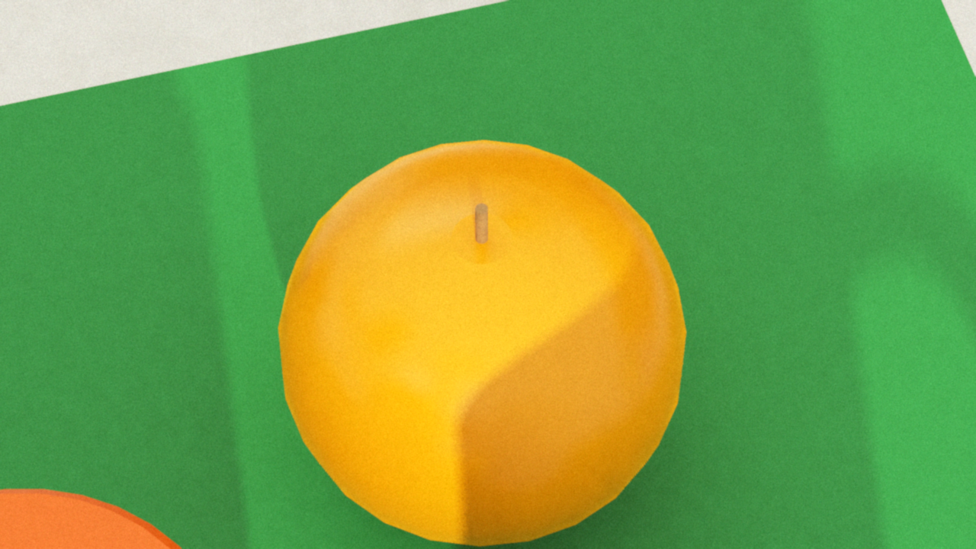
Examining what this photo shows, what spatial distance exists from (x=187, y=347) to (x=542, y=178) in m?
0.106

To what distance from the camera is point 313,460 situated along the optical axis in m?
0.627

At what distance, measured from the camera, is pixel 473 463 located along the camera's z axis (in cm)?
56.3

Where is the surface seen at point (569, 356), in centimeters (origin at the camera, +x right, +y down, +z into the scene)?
(1.6, 1.6, 56.1)

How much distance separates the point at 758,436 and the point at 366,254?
0.358ft

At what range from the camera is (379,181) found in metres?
0.585

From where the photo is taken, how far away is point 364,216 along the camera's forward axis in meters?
0.577

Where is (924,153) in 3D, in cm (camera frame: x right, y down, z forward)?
(10.1, -2.8, 67.1)

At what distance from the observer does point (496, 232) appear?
1.859 feet

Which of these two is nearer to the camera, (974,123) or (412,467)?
(412,467)

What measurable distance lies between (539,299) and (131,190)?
0.141 meters

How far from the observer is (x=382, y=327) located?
56.2 cm

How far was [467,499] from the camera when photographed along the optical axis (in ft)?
1.868

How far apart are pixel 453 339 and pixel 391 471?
0.031m

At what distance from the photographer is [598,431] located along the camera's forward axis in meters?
0.567

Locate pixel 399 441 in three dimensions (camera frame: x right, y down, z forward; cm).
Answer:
(-1.7, 3.2, 56.5)

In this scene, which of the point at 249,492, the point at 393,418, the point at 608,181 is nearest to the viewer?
the point at 393,418

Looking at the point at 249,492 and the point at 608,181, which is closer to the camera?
the point at 249,492

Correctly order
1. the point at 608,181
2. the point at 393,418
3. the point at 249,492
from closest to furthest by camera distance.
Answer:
the point at 393,418
the point at 249,492
the point at 608,181

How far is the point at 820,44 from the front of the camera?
0.689 metres

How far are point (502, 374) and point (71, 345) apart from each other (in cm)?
12.8

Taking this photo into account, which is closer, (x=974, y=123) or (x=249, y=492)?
(x=249, y=492)

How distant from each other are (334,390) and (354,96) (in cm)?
12.8
